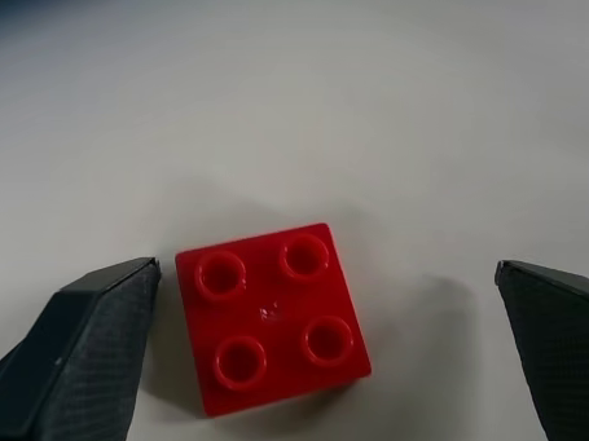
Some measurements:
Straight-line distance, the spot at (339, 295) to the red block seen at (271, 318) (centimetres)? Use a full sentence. The spot at (339, 295) and the red block seen at (271, 318) sit about 1.4cm from each other.
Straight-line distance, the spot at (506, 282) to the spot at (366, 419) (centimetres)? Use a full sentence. The spot at (506, 282) and the spot at (366, 419) sit about 3.9cm from each other.
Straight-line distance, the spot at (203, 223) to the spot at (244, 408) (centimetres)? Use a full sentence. The spot at (203, 223) and the spot at (244, 408) sit about 4.4cm from each other.
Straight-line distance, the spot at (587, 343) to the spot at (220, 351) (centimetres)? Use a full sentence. The spot at (587, 343) and the spot at (220, 351) sit about 6.0cm from each other.
